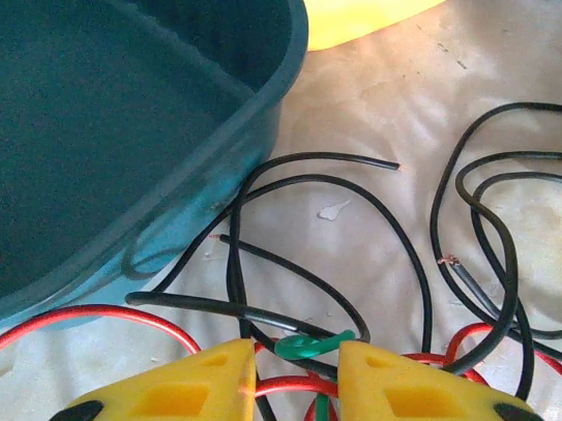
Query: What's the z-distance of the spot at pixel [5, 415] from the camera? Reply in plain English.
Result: It's roughly 14.4 cm from the lens.
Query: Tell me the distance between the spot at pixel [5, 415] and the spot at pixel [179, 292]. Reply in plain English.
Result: They're about 7.1 cm apart.
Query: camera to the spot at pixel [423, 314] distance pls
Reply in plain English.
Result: Its depth is about 15.7 cm.
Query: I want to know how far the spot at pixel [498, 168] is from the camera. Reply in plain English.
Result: About 18.7 cm from the camera.
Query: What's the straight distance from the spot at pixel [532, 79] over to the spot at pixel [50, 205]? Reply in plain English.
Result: About 24.3 cm apart.
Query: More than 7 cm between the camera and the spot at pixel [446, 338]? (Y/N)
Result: Y.
